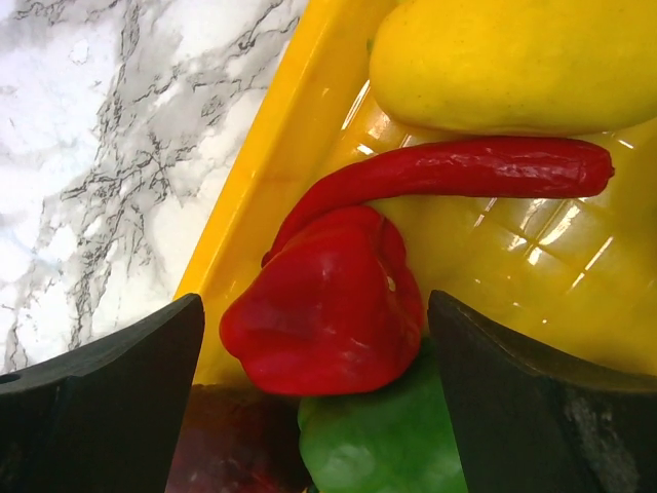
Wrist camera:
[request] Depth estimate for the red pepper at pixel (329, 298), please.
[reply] The camera is 14.3 centimeters from the red pepper at pixel (329, 298).
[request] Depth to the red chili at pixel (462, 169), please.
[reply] 16.0 centimeters.
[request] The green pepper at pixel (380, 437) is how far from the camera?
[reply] Roughly 15.1 centimeters.
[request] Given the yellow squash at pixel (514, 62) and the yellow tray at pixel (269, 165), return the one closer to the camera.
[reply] The yellow squash.
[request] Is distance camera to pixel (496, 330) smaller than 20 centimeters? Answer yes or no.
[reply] Yes
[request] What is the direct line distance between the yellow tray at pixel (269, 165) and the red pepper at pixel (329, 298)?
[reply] Best guess: 5.4 centimeters.
